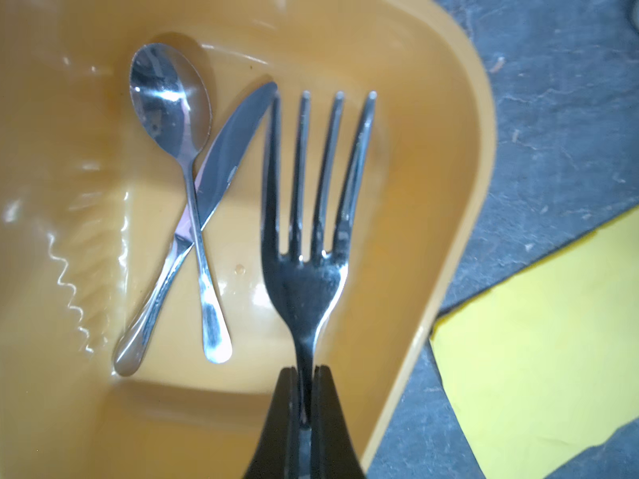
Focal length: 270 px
Which is the far one, pixel [185, 302] or pixel [231, 65]?
pixel [185, 302]
From pixel [495, 349], how far is pixel [520, 424]?
8.6cm
which one closer to camera, pixel [495, 349] or pixel [288, 51]?
pixel [288, 51]
